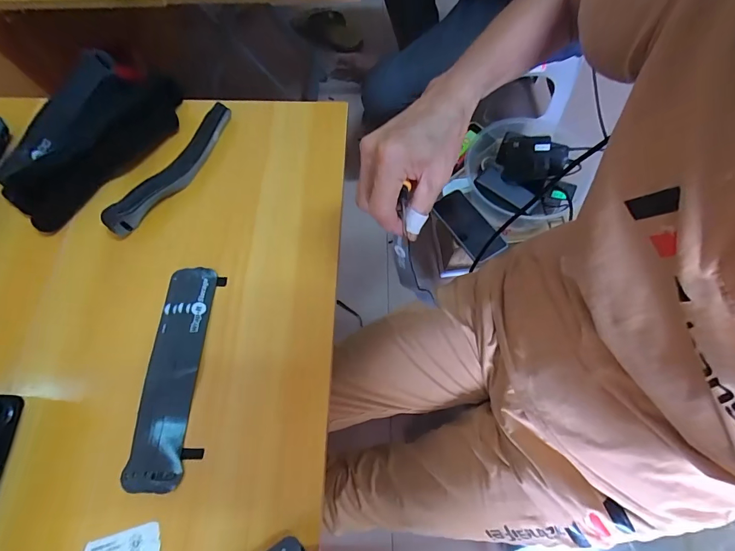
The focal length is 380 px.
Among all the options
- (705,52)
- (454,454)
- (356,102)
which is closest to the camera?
(705,52)

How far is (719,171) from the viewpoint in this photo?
0.652 feet

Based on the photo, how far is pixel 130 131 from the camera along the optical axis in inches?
16.85

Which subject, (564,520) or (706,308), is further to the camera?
(564,520)

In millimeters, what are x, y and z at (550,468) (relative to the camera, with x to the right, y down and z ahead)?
(191, 201, 391)

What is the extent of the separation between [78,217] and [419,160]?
38.7 cm

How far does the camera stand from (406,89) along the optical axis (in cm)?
83.4

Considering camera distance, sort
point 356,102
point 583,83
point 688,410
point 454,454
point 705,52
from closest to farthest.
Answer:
point 705,52 < point 688,410 < point 454,454 < point 583,83 < point 356,102

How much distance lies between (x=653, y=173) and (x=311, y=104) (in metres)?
0.370

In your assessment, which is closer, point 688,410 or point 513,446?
point 688,410

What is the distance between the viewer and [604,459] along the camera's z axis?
0.342m

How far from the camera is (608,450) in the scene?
336 millimetres

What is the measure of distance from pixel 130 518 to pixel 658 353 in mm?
421

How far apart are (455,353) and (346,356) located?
138mm

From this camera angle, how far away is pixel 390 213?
27.9cm

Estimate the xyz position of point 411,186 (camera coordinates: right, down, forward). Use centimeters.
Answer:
(3.5, -7.0, 29.8)

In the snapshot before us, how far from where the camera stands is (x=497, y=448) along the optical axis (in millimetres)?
439

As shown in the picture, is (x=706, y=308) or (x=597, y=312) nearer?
(x=706, y=308)

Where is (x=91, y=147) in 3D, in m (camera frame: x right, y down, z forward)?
(-0.306, -0.142, 0.415)

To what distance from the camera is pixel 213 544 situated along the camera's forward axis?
299 millimetres

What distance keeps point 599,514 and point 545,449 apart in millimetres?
69

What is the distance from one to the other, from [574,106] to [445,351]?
0.772m

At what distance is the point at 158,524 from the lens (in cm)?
30.7
